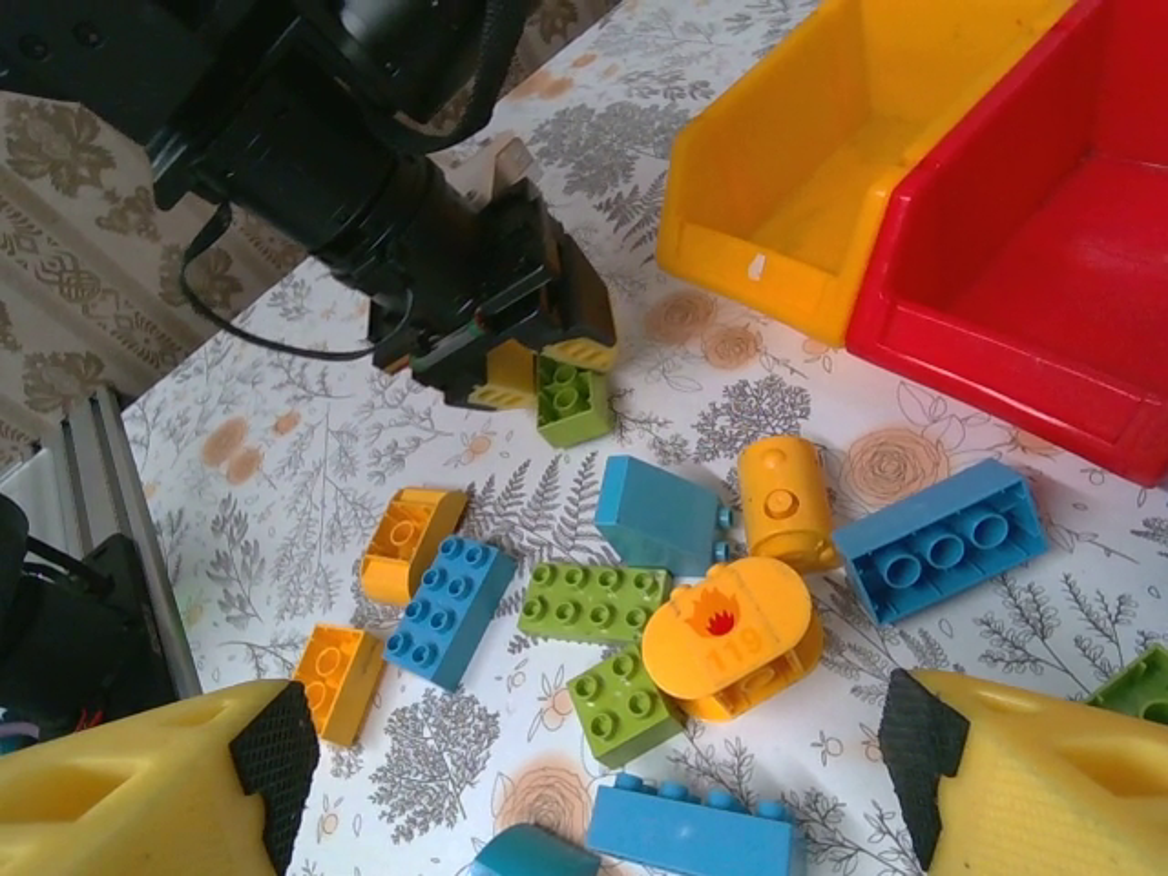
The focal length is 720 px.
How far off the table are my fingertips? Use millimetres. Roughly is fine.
181 millimeters

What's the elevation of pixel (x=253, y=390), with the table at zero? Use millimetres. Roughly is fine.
0 millimeters

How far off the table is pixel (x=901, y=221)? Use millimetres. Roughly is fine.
71 millimeters

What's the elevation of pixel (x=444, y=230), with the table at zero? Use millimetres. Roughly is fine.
136 millimeters

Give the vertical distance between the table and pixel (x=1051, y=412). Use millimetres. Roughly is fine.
34 millimeters

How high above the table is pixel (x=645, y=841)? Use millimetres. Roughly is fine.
31 millimeters

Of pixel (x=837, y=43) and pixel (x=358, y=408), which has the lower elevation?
pixel (x=358, y=408)

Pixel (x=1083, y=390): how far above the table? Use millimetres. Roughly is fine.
42 millimeters

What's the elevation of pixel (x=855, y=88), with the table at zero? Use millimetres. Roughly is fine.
30 millimeters

